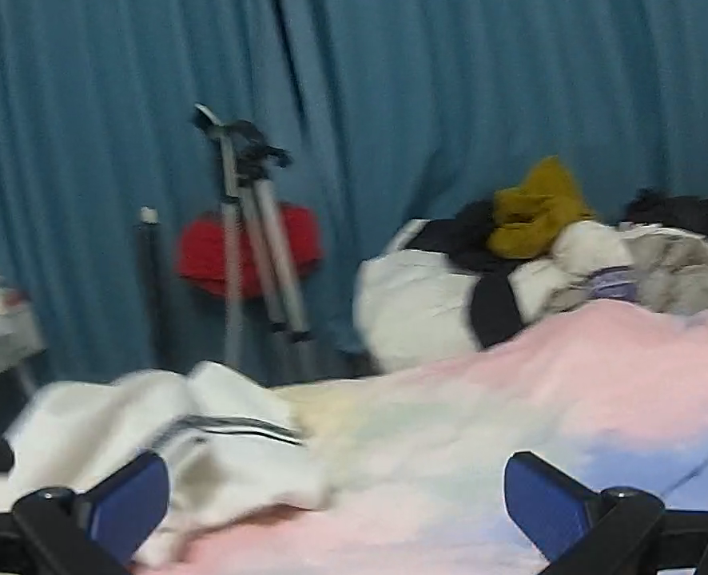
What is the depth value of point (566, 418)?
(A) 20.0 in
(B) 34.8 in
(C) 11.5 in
(A)
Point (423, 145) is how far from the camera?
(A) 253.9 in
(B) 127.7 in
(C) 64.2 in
(C)
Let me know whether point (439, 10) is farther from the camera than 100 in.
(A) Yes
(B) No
(B)
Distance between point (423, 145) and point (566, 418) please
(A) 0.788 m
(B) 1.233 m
(B)
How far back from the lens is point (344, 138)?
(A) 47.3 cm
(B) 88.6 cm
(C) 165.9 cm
(C)
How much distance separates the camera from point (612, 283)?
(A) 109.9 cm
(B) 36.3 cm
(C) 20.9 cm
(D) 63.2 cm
(A)
